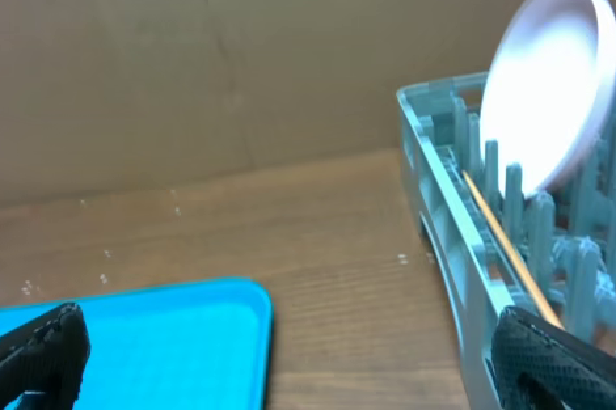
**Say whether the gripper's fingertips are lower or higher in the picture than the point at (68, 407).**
Higher.

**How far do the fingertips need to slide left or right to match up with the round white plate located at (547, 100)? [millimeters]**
223 millimeters right.

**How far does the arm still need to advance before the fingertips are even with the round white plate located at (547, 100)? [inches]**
11.5 inches.

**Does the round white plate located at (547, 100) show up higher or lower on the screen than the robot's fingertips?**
Higher.

